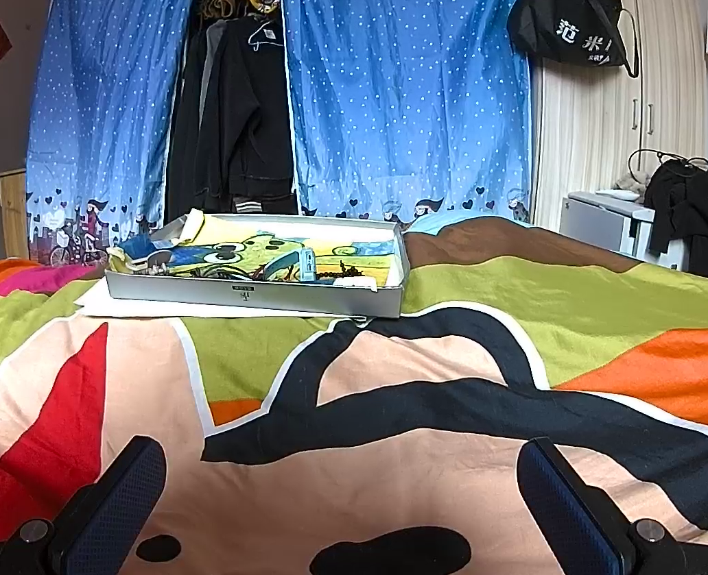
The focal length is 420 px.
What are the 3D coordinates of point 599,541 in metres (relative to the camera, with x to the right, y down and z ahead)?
(0.049, 0.049, 0.061)

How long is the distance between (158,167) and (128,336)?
2.990ft

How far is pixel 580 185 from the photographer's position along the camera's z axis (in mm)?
1128

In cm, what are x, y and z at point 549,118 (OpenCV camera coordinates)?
(57.7, -51.0, 108.6)

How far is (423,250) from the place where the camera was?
573 millimetres

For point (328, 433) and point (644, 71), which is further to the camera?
point (644, 71)

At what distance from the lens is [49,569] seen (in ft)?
0.159

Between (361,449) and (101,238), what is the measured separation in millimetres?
1261

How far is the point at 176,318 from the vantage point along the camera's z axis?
42.6 cm

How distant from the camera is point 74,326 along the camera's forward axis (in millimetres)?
412

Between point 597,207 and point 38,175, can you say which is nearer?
point 597,207

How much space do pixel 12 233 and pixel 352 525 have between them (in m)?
1.938

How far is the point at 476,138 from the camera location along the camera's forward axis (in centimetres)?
104.2

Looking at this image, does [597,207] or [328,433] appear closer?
[328,433]

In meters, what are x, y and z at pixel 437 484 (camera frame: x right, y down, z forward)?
(0.061, 0.140, 0.276)

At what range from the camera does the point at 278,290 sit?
16.90 inches

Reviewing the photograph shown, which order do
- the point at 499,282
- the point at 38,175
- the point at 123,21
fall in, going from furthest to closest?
the point at 38,175, the point at 123,21, the point at 499,282

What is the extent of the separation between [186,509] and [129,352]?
8.01 inches

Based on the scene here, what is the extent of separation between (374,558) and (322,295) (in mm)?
262

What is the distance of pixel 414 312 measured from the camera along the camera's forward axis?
1.546ft

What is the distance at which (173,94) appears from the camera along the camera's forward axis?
3.575ft

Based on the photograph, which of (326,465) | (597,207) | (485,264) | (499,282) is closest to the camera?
(326,465)

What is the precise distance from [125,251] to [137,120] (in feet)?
2.743
